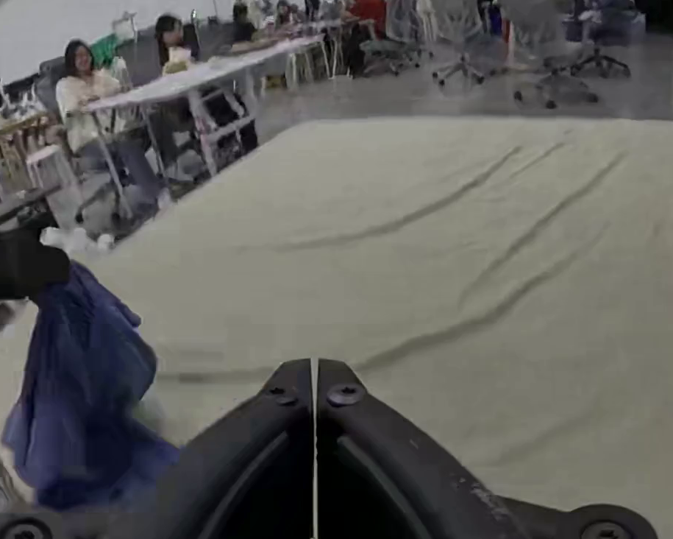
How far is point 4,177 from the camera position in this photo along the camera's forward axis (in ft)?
12.71

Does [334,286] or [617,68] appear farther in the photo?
[617,68]

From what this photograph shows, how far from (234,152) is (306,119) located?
104.4cm

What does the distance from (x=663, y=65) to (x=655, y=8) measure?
2784mm

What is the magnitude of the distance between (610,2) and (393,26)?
327.6 centimetres

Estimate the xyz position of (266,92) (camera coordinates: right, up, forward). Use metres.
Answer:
(-0.946, 2.361, 5.209)

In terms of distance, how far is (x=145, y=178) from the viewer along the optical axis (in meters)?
2.30

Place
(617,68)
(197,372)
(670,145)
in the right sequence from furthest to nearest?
1. (617,68)
2. (670,145)
3. (197,372)

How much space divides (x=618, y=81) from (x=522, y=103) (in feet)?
4.06

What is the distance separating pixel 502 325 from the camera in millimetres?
563

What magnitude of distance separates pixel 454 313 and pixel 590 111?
2759mm

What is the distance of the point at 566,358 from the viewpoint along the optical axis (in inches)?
19.29

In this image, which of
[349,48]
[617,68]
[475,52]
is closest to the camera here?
[617,68]

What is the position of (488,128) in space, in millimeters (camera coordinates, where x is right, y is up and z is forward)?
(474, 419, 1184)

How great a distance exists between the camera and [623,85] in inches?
114.90

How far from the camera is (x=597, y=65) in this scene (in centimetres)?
324.2

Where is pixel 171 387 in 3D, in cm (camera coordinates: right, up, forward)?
(-23.7, -18.1, 57.5)

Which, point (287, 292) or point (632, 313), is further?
point (287, 292)

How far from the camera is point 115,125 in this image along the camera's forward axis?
7.081 ft

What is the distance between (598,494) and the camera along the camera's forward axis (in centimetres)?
34.1

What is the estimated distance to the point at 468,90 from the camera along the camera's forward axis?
11.328 feet

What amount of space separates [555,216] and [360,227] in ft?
1.28

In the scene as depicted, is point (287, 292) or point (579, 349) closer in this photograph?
point (579, 349)
